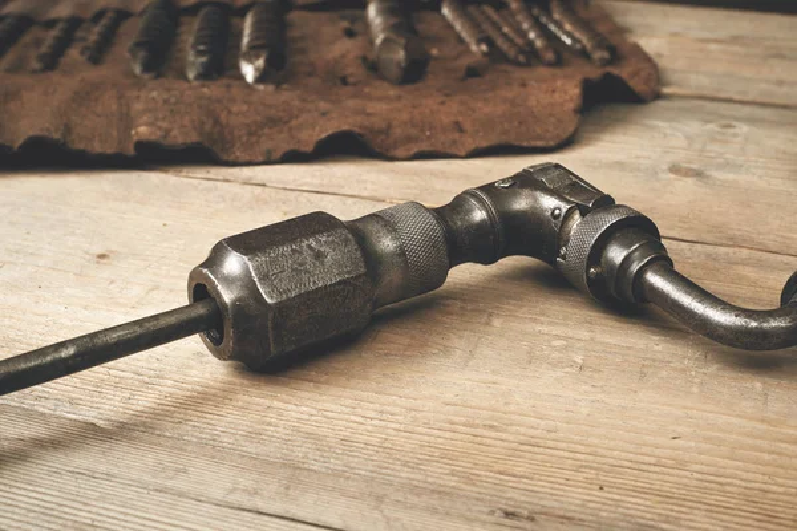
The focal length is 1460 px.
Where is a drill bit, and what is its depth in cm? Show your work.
Location: (55, 44)
Opposite edges: (36, 72), (75, 17)
Apparent span = sqrt((75 - 36)^2 + (72 - 17)^2) = 67 px
True span: about 3.2 cm
Distance = focal length * true span / apparent span = 1460 * 3.2 / 67 = 69.7 cm
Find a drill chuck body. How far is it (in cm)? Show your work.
Location: (396, 259)
Opposite edges: (193, 299), (635, 211)
Apparent span = sqrt((635 - 193)^2 + (299 - 211)^2) = 451 px
True span: about 15.1 cm
Distance = focal length * true span / apparent span = 1460 * 15.1 / 451 = 48.9 cm
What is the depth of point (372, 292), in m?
0.49
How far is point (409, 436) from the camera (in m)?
0.46
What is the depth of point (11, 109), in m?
0.63
